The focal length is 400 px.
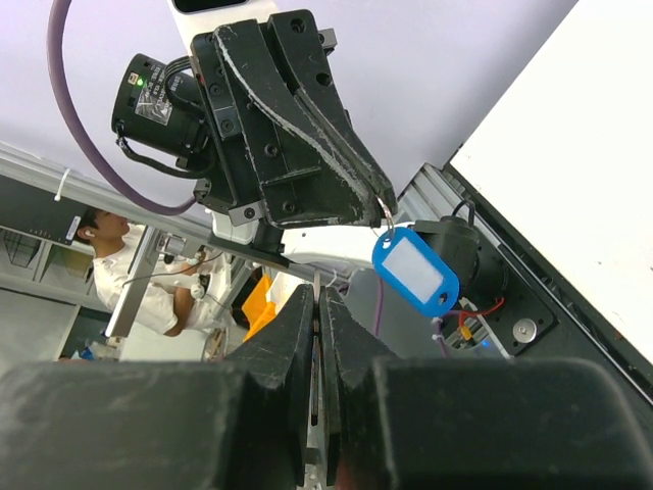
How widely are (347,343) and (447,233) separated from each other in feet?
1.265

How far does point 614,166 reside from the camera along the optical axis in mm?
451

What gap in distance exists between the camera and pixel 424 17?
59.8 centimetres

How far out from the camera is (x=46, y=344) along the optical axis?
8.040 ft

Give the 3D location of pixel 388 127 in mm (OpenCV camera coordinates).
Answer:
(110, -200, 689)

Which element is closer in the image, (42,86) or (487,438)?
(487,438)

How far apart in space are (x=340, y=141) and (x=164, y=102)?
158mm

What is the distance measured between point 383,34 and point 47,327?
9.180 feet

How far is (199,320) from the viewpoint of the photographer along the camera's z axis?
1.455 metres

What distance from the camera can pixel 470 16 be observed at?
60.9 centimetres

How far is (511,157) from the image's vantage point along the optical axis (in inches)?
22.96

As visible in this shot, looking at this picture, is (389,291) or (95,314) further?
(95,314)

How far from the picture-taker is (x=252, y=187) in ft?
0.716

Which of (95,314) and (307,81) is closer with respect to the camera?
(307,81)

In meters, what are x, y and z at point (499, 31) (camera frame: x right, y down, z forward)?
(0.277, -0.337, 0.630)

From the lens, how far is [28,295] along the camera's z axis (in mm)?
2572

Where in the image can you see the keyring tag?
(413,271)

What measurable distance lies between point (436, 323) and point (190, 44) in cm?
50.2
